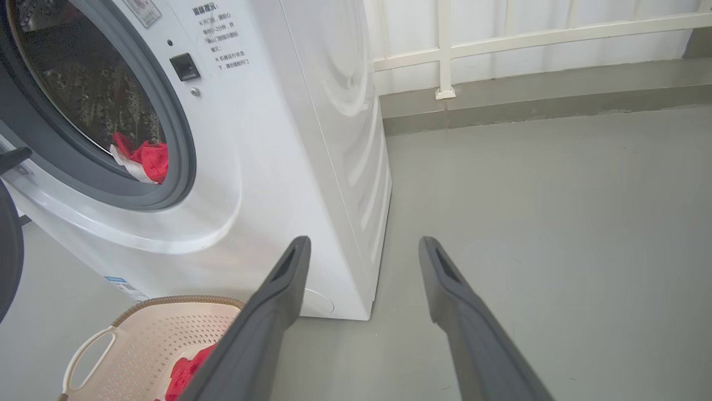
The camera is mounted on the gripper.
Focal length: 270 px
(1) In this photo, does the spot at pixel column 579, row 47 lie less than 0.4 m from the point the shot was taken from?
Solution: No.
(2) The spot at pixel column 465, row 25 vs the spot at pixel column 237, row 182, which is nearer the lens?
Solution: The spot at pixel column 237, row 182.
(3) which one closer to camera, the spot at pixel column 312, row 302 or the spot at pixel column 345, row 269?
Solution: The spot at pixel column 345, row 269.
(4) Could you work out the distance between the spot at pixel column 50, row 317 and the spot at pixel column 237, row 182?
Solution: 0.843 m.
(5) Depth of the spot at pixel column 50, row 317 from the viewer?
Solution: 0.681 m.
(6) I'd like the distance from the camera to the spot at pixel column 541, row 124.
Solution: 0.819 m.
